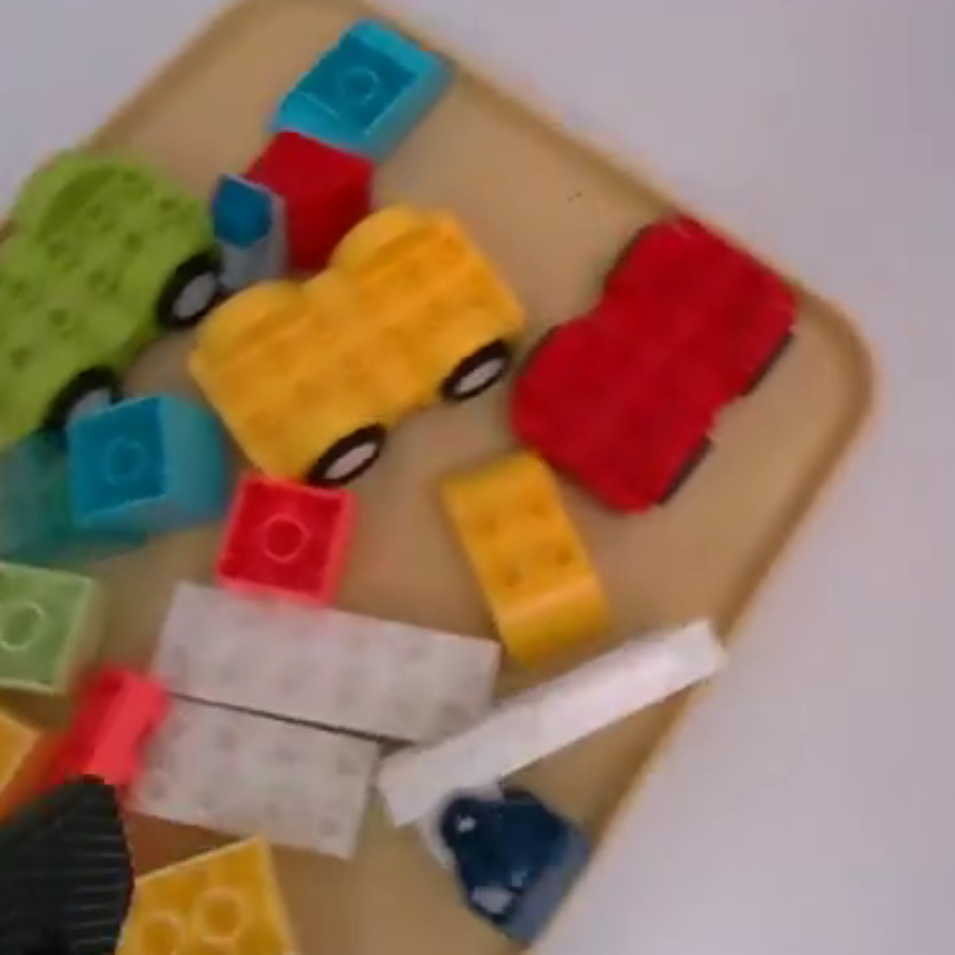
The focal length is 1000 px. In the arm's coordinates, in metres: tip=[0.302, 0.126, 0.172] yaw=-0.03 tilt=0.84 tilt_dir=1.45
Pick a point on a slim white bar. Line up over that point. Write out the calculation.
Slim white bar: pixel (569, 719)
Where the gripper would land: (502, 849)
Offset right in the picture ≈ 0.017 m
Offset up in the picture ≈ 0.033 m
Picture right, in the arm's axes = (cos(yaw), sin(yaw)) = (cos(-0.03), sin(-0.03)) = (1.000, -0.030)
Picture up, in the arm's axes = (-sin(yaw), cos(yaw)) = (0.030, 1.000)
Move = offset right × picture right + offset up × picture up = 0.017 × (1.000, -0.030) + 0.033 × (0.030, 1.000) = (0.018, 0.032) m
Goal = tip + move = (0.302, 0.126) + (0.018, 0.032) = (0.320, 0.158) m
Length of the move = √(0.018² + 0.032²) = 0.037 m
Lined up already (within 0.02 m)? 0.037 ≥ 0.02, so no
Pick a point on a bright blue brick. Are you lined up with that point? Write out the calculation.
Bright blue brick: pixel (357, 90)
Where the gripper would land: (502, 849)
Offset right in the picture ≈ -0.053 m
Offset up in the picture ≈ 0.241 m
Picture right, in the arm's axes = (cos(yaw), sin(yaw)) = (cos(-0.03), sin(-0.03)) = (1.000, -0.030)
Picture up, in the arm's axes = (-sin(yaw), cos(yaw)) = (0.030, 1.000)
Move = offset right × picture right + offset up × picture up = -0.053 × (1.000, -0.030) + 0.241 × (0.030, 1.000) = (-0.046, 0.243) m
Goal = tip + move = (0.302, 0.126) + (-0.046, 0.243) = (0.256, 0.369) m
Length of the move = √((-0.046)² + 0.243²) = 0.247 m
Lined up (within 0.02 m)? 0.247 ≥ 0.02, so no
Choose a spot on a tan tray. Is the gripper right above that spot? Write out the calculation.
Tan tray: pixel (790, 452)
Where the gripper would land: (502, 849)
Offset right in the picture ≈ 0.095 m
Offset up in the picture ≈ 0.124 m
Picture right, in the arm's axes = (cos(yaw), sin(yaw)) = (cos(-0.03), sin(-0.03)) = (1.000, -0.030)
Picture up, in the arm's axes = (-sin(yaw), cos(yaw)) = (0.030, 1.000)
Move = offset right × picture right + offset up × picture up = 0.095 × (1.000, -0.030) + 0.124 × (0.030, 1.000) = (0.099, 0.121) m
Goal = tip + move = (0.302, 0.126) + (0.099, 0.121) = (0.401, 0.247) m
Length of the move = √(0.099² + 0.121²) = 0.156 m
Lined up (within 0.02 m)? 0.156 ≥ 0.02, so no
